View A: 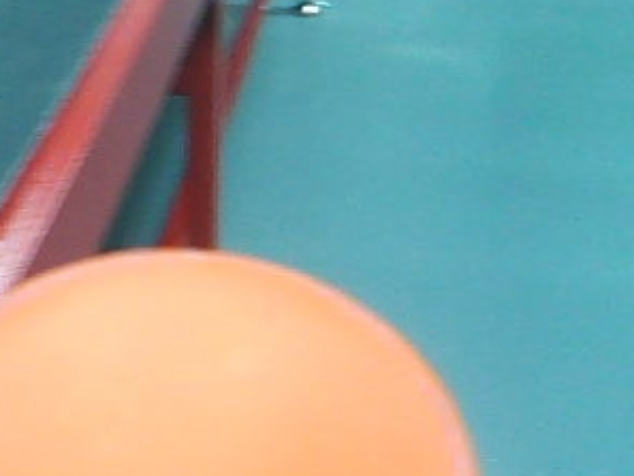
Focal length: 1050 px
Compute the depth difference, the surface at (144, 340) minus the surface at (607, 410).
About -1.456 meters

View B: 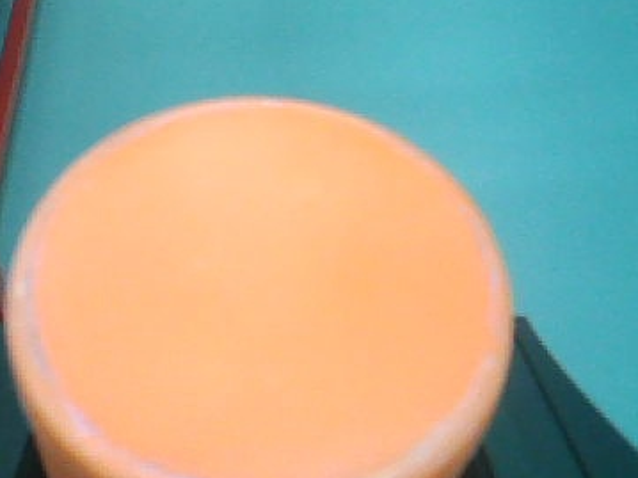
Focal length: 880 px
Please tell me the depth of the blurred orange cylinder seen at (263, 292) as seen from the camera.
About 0.088 meters

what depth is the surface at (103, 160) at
About 0.096 meters

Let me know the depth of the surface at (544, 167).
About 1.658 meters

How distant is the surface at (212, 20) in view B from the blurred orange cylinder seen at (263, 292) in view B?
About 1.972 meters

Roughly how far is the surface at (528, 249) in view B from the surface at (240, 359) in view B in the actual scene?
About 1.481 meters

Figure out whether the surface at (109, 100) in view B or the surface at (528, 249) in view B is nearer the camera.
The surface at (528, 249) in view B

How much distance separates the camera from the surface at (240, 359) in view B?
About 0.084 meters

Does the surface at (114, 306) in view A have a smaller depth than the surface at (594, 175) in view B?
Yes

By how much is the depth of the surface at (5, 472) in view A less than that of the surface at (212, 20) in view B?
1.893 meters

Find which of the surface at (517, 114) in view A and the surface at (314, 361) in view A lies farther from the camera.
The surface at (517, 114) in view A

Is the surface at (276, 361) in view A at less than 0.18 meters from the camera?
Yes

